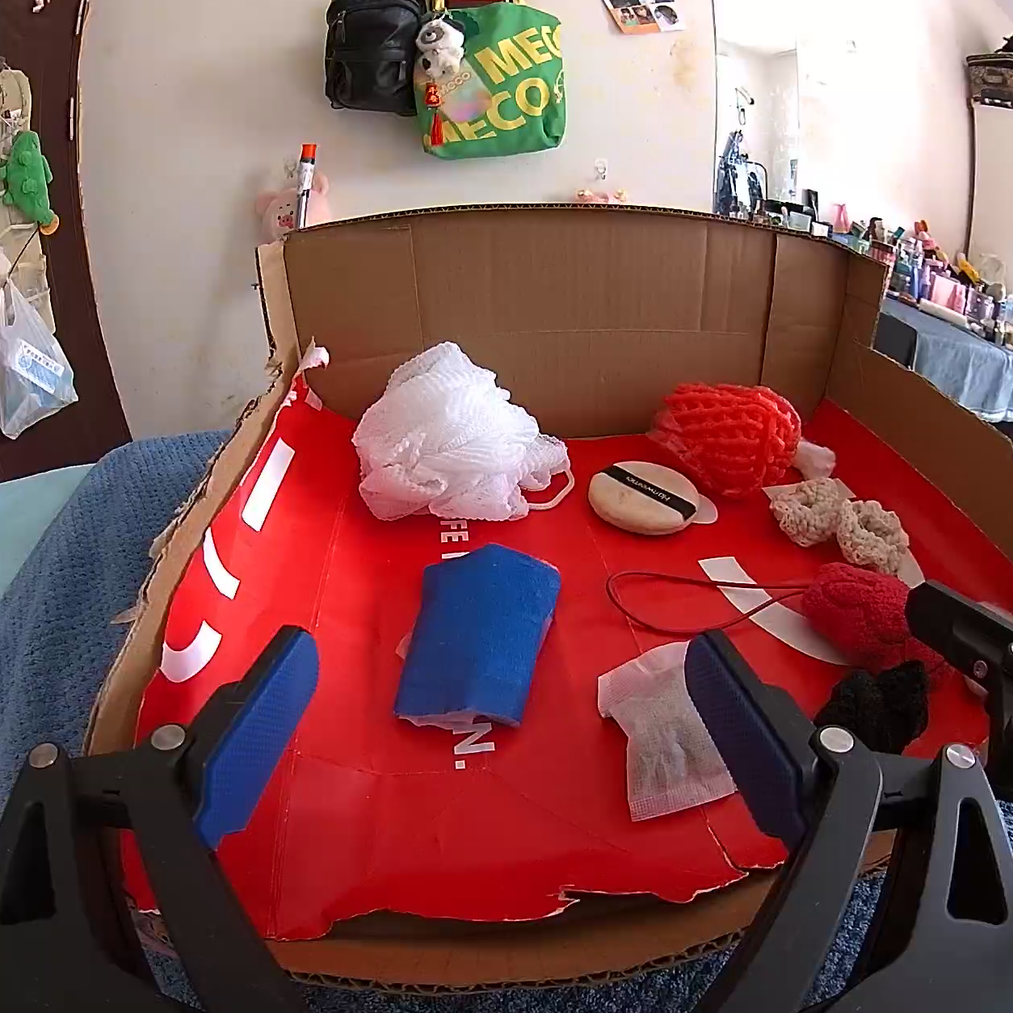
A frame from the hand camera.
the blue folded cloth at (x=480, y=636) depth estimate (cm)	16
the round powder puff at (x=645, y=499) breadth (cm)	5
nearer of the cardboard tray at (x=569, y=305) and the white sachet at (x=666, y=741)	white sachet
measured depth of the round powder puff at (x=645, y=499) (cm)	23
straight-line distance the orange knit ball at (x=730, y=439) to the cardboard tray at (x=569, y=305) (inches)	4
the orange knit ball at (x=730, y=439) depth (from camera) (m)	0.22
